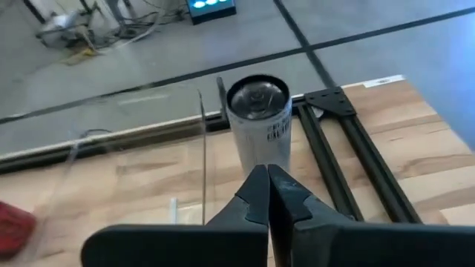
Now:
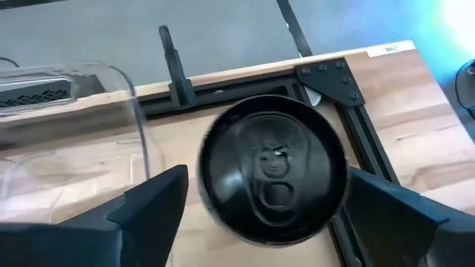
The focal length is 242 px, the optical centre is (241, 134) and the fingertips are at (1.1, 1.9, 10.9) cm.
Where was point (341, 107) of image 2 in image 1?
[340, 119]
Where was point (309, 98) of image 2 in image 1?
[315, 113]
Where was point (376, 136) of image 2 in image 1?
[368, 137]
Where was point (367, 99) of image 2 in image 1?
[363, 115]
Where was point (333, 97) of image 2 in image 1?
[332, 111]
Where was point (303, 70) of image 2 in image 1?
[310, 96]
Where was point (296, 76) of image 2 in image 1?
[305, 100]
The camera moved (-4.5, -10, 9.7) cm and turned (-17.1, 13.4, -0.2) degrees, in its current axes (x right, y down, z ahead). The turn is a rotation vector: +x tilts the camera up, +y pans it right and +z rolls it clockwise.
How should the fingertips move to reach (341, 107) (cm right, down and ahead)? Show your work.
Match in image 1: (340, 119)
Lens distortion: small
With the camera's turn undone = (340, 119) rotated by (17.1, -13.4, 0.2) degrees = (283, 46)
Disparity in y = 46 - 107 = -61 px
Pixels from centre = 46 - 134 = -88 px
Depth = (focal length · move down - pixels from centre · move ahead) / disparity = (242 · (-10) - (-88) · 9.7) / (-61) = (-2420 - (-853.6)) / (-61) = -1566.4 / (-61) = 25.7 cm
Right of the camera = (x - centre x) · depth / focal length = (341 - 241) · 25.7 / 242 = 10.6 cm
Down from the camera = (y - centre y) · depth / focal length = (107 - 134) · 25.7 / 242 = -2.9 cm
Offset = (right, down, depth) - fingertips = (10.6, -2.9, 25.7) - (1.1, 1.9, 10.9) = (9.5, -4.8, 14.8) cm
Between the fingers? no
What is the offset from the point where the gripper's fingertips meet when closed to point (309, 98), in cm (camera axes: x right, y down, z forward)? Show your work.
Match in image 1: (315, 113)
Lens distortion: small
With the camera's turn undone = (315, 113) rotated by (17.1, -13.4, 0.2) degrees = (259, 39)
Disparity in y = 39 - 98 = -59 px
Pixels from centre = 39 - 134 = -95 px
Depth = (focal length · move down - pixels from centre · move ahead) / disparity = (242 · (-10) - (-95) · 9.7) / (-59) = (-2420 - (-921.5)) / (-59) = -1498.5 / (-59) = 25.4 cm
Right of the camera = (x - centre x) · depth / focal length = (309 - 241) · 25.4 / 242 = 7.1 cm
Down from the camera = (y - centre y) · depth / focal length = (98 - 134) · 25.4 / 242 = -3.8 cm
Offset = (right, down, depth) - fingertips = (7.1, -3.8, 25.4) - (1.1, 1.9, 10.9) = (6.0, -5.7, 14.5) cm
Between the fingers? no
